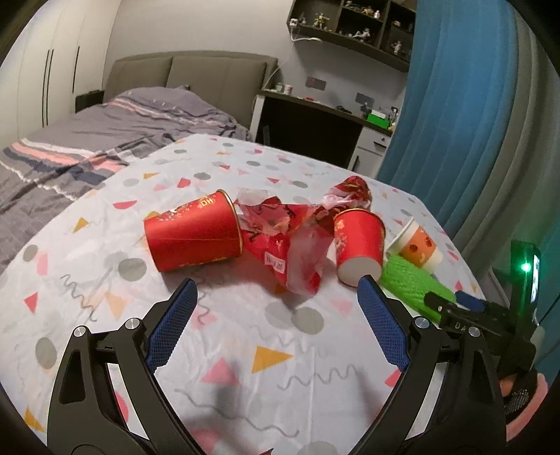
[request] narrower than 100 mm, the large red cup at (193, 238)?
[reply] Yes
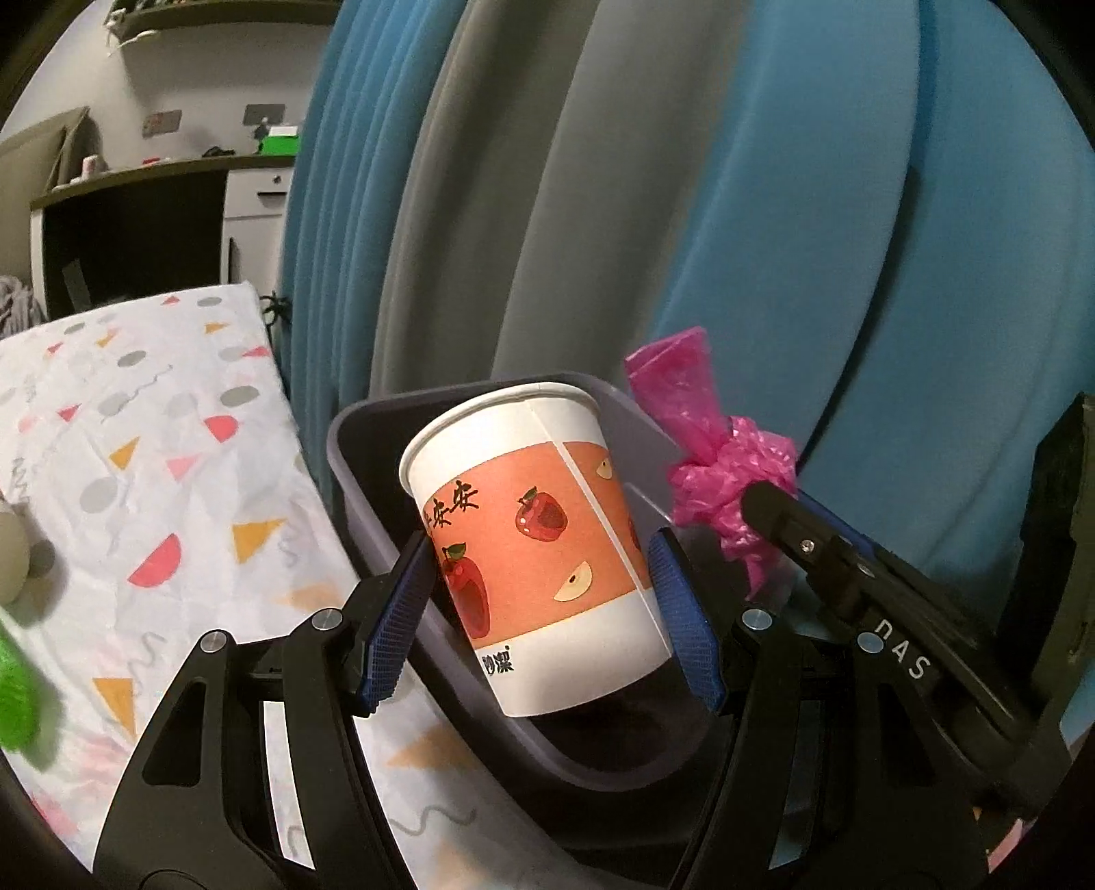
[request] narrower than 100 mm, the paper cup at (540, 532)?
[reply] Yes
